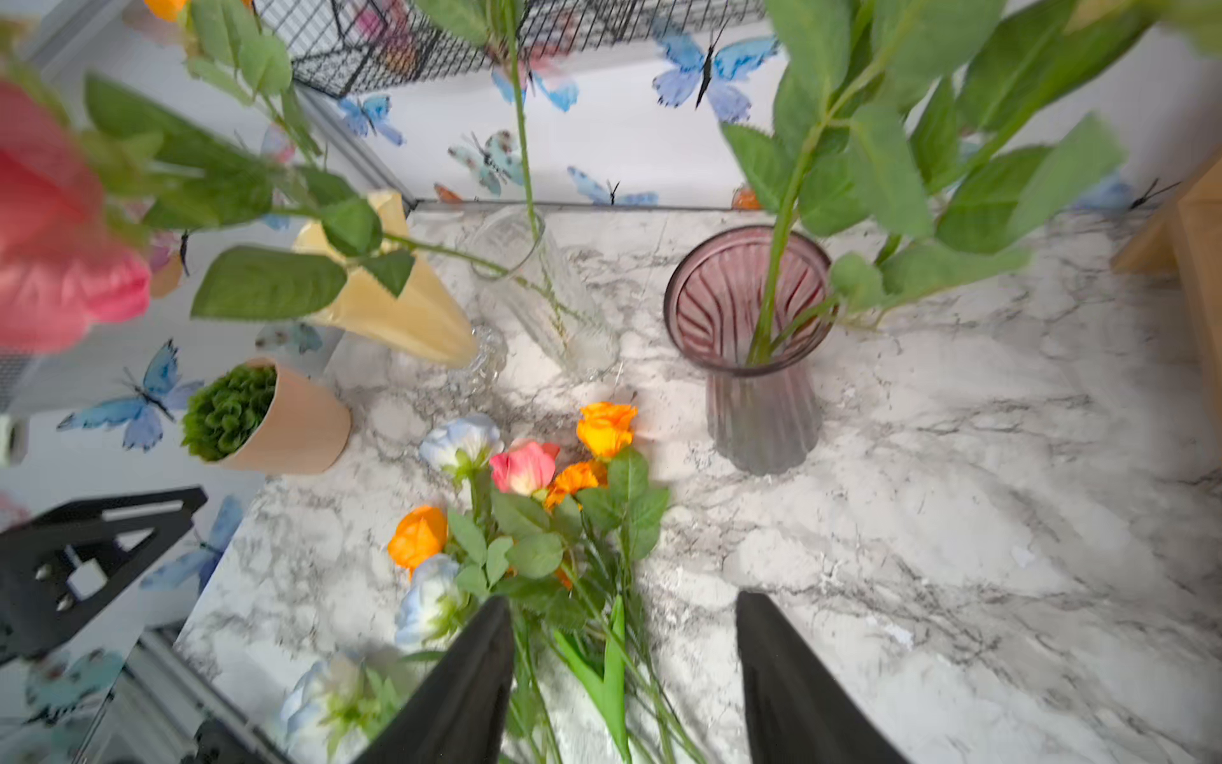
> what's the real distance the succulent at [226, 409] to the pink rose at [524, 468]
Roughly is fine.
40 cm
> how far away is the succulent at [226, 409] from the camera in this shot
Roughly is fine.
51 cm
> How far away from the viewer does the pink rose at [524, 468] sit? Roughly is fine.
41 cm
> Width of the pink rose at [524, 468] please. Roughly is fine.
6 cm
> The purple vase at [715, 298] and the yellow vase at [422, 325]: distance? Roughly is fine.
31 cm
